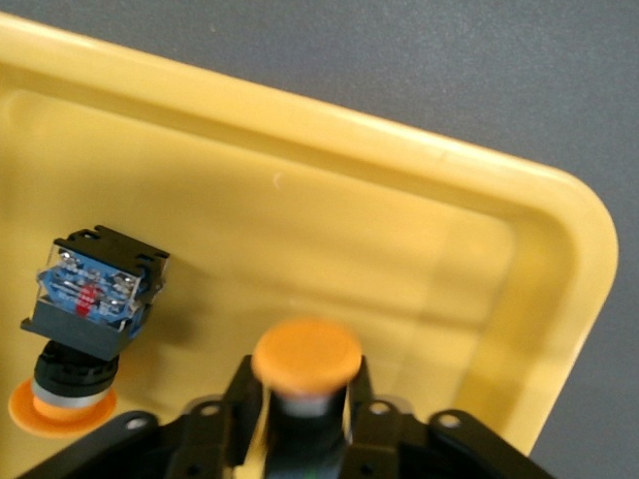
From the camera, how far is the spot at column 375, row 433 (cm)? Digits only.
11

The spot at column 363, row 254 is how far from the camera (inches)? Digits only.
7

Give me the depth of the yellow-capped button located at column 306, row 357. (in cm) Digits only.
13

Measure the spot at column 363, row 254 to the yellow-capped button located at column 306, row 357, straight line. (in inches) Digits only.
2

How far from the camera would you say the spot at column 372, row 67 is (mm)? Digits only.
153

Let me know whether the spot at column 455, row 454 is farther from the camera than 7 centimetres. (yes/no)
yes

